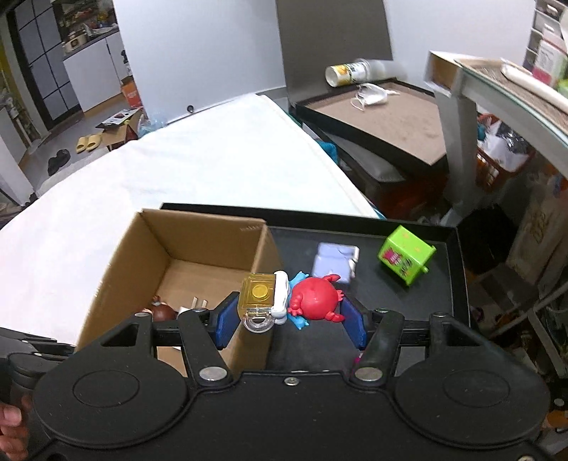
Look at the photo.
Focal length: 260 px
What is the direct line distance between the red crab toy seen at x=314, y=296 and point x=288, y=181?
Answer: ~31.2 cm
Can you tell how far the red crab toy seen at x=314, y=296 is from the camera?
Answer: That's 12.4 cm.
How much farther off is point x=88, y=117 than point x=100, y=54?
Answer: Around 35.0 cm, I think.
